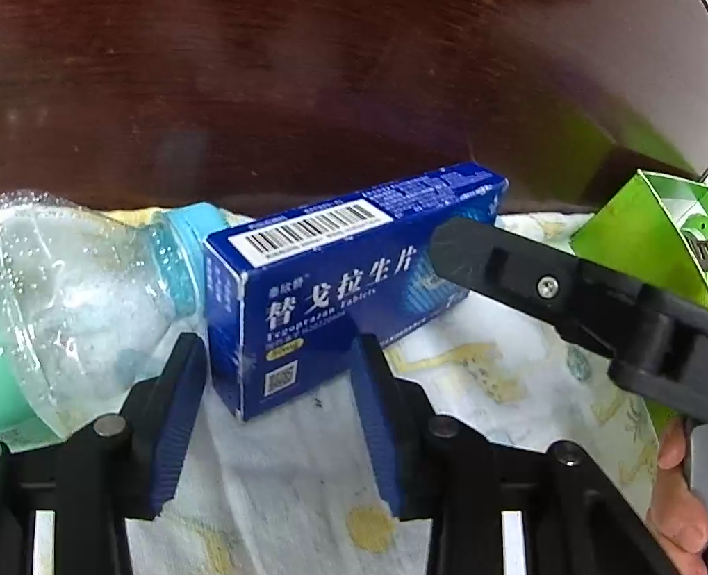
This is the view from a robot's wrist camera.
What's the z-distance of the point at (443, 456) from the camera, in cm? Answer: 7.5
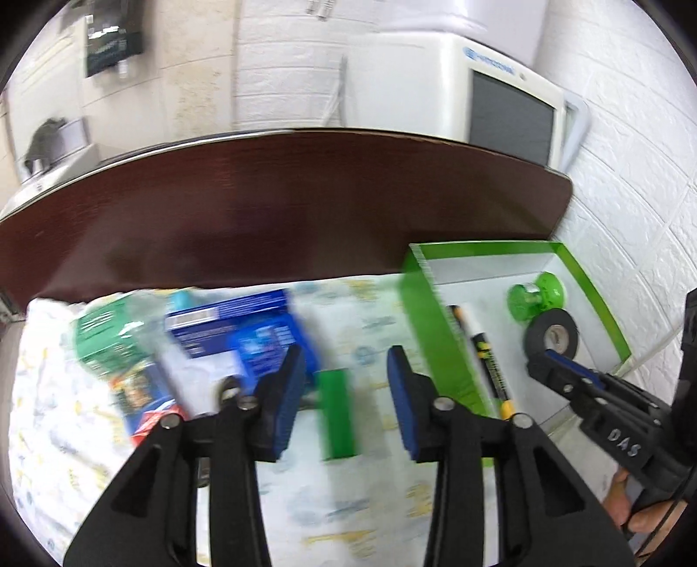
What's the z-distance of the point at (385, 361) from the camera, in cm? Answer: 24.4
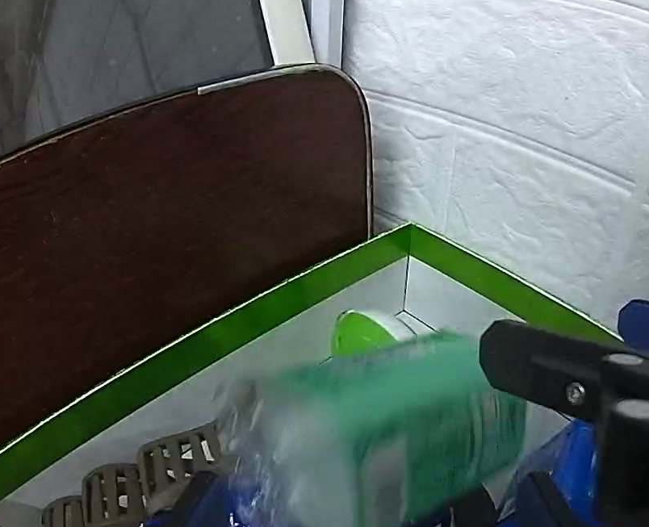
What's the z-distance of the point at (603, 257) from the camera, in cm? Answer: 20.2
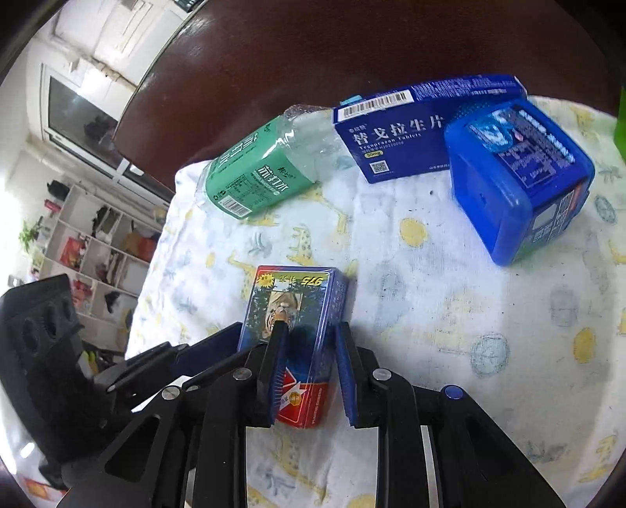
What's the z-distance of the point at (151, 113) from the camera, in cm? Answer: 19.6
